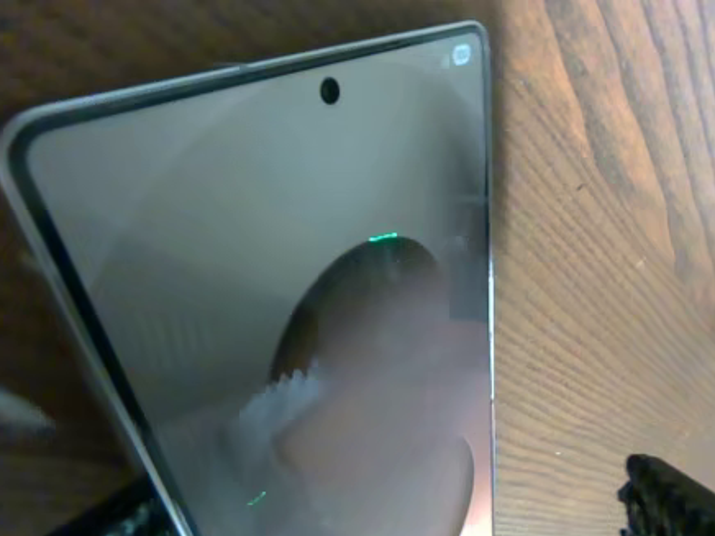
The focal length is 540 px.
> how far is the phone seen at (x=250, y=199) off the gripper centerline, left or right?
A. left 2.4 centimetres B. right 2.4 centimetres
A.
